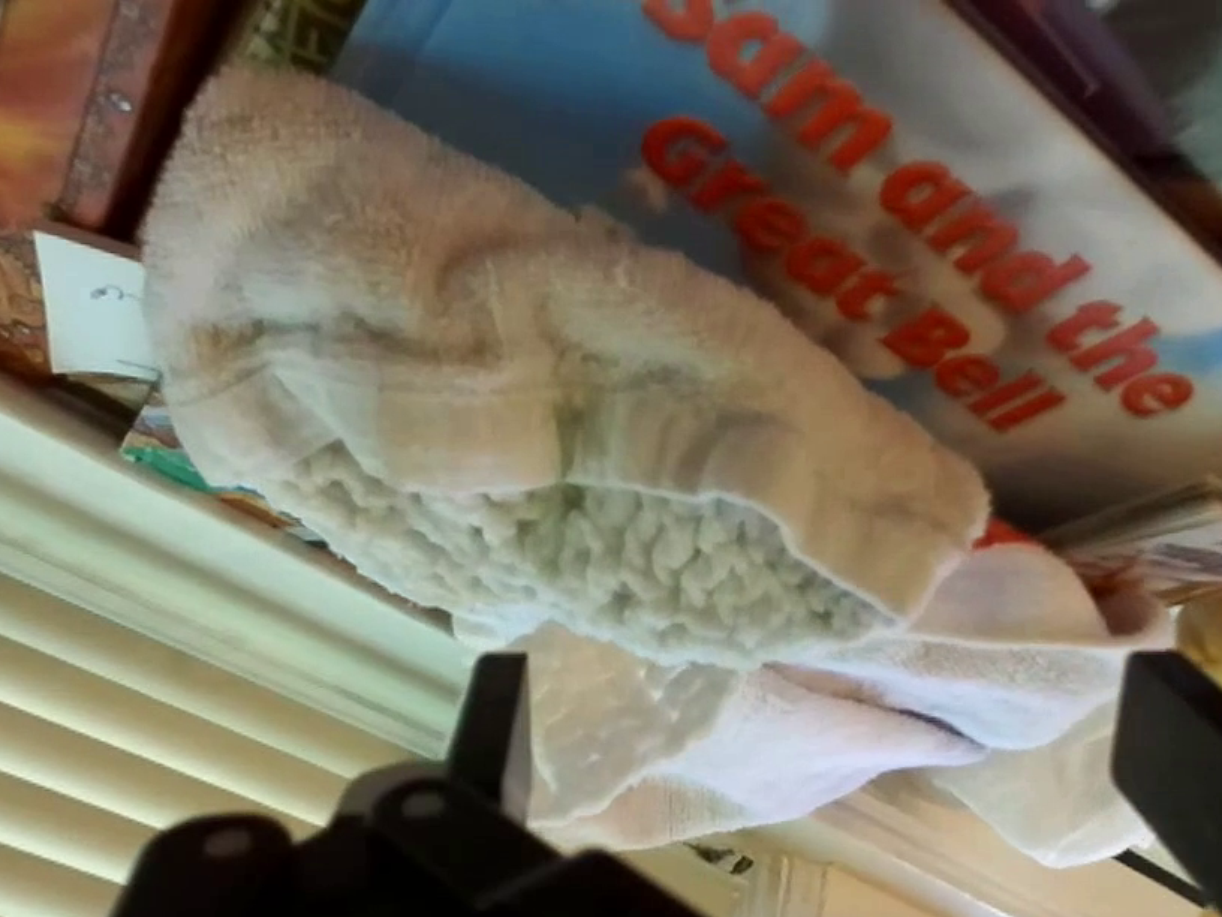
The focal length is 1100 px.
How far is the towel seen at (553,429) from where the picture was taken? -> Roughly 19.3 cm.
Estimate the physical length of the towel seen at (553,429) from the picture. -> Roughly 15.3 cm.
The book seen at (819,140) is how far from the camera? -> Roughly 18.5 cm.
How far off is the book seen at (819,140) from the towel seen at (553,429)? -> Roughly 6.7 cm.
